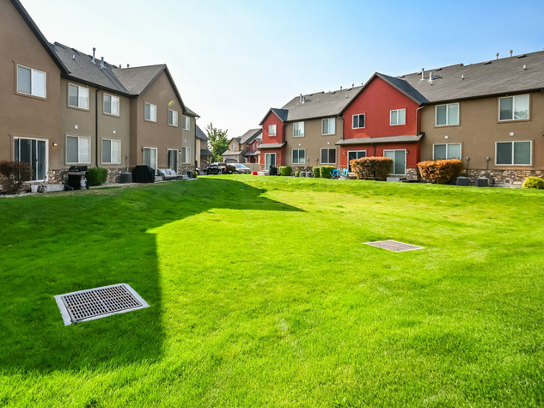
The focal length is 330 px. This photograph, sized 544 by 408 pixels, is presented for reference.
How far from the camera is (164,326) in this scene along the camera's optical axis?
3.79m

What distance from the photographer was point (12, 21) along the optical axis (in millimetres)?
12984

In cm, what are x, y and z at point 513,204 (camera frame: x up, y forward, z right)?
(14, 1714, 1072)

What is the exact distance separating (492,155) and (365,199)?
447 inches

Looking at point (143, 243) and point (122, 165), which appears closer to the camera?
point (143, 243)

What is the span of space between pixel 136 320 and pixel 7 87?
1536 centimetres

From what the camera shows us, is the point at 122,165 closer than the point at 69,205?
No

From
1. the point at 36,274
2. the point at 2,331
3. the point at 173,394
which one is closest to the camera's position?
the point at 173,394

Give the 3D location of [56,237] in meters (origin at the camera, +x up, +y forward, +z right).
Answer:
(-0.79, 7.46, -5.23)

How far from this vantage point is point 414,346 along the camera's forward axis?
3.50 meters

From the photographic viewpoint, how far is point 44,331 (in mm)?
3495

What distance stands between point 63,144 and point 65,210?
998 centimetres

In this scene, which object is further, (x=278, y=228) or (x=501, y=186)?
(x=501, y=186)

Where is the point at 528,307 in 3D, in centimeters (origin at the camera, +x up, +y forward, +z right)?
(-110, 436, 280)

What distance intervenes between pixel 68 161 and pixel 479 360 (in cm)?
1978

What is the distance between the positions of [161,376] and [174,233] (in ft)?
18.9

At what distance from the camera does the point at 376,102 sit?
98.8ft

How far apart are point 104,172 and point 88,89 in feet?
17.7

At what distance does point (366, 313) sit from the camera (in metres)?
4.30

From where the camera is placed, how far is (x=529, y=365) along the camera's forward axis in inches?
126

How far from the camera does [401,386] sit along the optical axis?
293 cm

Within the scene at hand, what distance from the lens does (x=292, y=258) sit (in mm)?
6581

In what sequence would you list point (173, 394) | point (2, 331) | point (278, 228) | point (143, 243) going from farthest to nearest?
point (278, 228) > point (143, 243) > point (2, 331) > point (173, 394)
